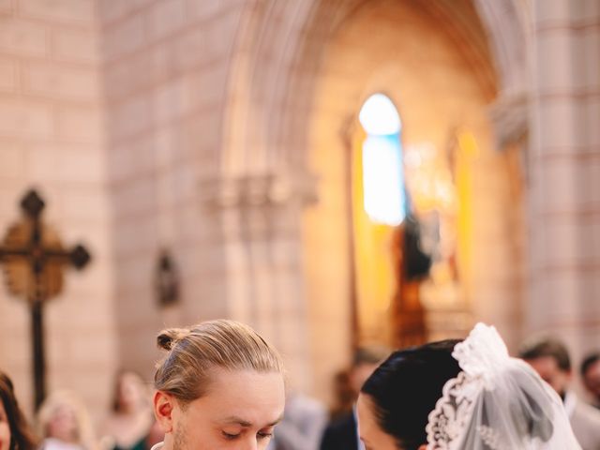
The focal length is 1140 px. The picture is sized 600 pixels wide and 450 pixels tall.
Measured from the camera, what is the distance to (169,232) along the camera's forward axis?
1137 cm

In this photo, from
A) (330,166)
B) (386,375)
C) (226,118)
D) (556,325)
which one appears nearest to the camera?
(386,375)

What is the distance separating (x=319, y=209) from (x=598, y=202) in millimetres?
5658

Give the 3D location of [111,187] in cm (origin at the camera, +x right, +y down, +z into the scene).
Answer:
(-201, -39, 1216)

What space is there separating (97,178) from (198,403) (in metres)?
9.86

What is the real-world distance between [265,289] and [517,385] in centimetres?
789

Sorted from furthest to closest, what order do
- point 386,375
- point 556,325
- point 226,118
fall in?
point 226,118 → point 556,325 → point 386,375

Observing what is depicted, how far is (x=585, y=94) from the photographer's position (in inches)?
294

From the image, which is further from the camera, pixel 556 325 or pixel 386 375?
pixel 556 325

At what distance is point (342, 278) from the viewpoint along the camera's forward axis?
13.0 m

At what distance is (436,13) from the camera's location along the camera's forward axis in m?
14.1

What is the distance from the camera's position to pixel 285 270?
10898mm

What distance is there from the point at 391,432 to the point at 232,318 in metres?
7.86

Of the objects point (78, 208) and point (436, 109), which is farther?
point (436, 109)

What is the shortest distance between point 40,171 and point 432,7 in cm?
533

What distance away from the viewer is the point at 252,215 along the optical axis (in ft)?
35.4

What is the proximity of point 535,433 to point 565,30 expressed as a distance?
16.5 ft

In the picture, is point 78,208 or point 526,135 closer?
point 526,135

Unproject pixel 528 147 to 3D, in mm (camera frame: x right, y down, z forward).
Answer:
(1670, -566, 8375)

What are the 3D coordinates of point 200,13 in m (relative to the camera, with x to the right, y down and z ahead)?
(-0.97, -2.05, 11.10)

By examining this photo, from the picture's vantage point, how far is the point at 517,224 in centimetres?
1440

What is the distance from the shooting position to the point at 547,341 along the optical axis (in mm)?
5500

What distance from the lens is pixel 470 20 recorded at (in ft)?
46.5
